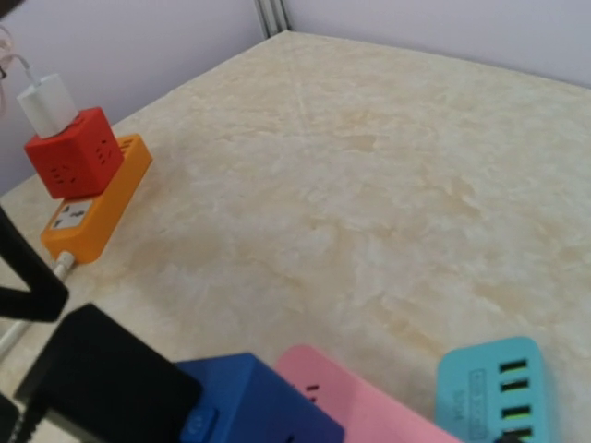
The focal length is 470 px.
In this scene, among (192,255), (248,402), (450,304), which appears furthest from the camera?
(192,255)

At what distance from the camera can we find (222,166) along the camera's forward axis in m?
0.45

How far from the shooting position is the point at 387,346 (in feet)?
0.85

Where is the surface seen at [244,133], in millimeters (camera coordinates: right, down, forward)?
(-49, -93, 487)

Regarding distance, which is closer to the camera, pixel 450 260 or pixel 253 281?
pixel 450 260

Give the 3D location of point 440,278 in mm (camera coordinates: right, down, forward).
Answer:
(94, 35, 285)

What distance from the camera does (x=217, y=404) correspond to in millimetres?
148

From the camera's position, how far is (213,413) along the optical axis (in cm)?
14.4

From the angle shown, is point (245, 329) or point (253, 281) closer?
point (245, 329)

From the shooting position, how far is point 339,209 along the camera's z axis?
35.8cm

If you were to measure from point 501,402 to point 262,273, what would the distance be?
187mm

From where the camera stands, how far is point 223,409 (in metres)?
0.14

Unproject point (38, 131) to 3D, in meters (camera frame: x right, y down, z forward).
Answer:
(-0.218, -0.078, 0.375)

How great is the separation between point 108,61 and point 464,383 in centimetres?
59.9

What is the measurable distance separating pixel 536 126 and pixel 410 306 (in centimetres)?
22.0

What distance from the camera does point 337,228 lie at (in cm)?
34.2

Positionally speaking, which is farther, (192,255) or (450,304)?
(192,255)

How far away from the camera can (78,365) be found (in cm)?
13.1

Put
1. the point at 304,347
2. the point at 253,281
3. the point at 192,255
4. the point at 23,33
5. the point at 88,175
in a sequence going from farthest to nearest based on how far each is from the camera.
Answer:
the point at 23,33 > the point at 88,175 > the point at 192,255 > the point at 253,281 > the point at 304,347

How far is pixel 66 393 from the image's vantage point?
12.5 cm

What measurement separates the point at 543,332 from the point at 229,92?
1.514ft

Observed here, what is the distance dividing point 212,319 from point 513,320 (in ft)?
0.61

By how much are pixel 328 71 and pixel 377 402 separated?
452 millimetres
